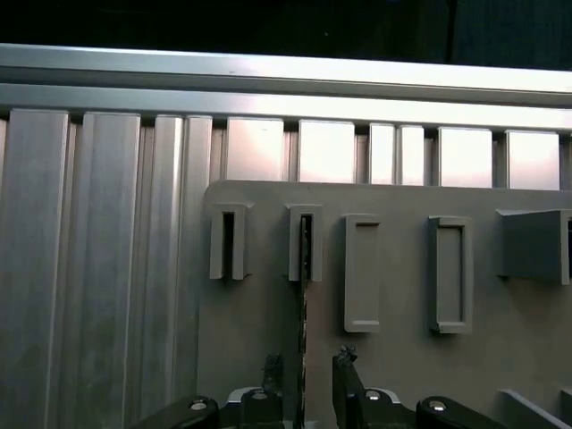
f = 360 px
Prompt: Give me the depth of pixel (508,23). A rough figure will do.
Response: 42 inches.

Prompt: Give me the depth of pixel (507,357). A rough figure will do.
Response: 7 inches.

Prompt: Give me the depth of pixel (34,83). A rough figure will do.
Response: 8 inches.

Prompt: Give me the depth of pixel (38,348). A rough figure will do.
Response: 7 inches.

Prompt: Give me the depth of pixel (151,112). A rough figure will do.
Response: 8 inches.

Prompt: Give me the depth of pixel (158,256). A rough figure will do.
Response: 7 inches.

